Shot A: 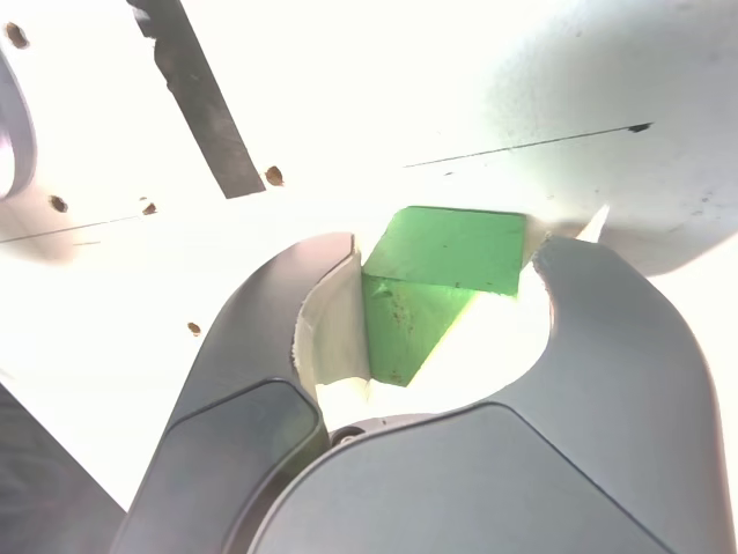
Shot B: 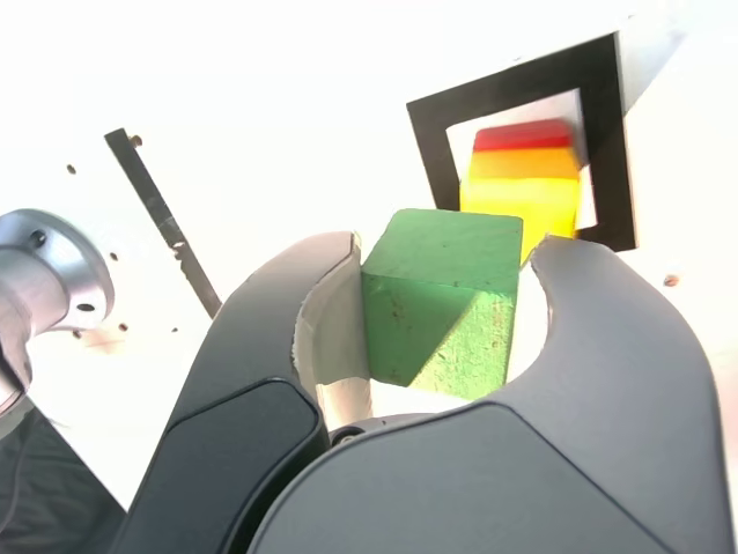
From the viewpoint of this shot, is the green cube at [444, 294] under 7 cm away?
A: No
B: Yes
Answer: A
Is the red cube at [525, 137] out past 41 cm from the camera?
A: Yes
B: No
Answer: B
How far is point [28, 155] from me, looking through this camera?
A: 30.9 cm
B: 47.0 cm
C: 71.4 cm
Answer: A
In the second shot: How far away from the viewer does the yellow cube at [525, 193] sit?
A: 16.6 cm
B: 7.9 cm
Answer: A
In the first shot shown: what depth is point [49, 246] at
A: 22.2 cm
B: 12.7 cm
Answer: A
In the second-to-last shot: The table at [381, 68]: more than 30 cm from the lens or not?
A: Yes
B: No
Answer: B
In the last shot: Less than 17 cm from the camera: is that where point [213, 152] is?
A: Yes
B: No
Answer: B
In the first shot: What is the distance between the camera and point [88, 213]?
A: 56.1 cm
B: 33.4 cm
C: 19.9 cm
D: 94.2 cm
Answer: C
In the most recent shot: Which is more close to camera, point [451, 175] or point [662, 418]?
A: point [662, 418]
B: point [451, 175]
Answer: A
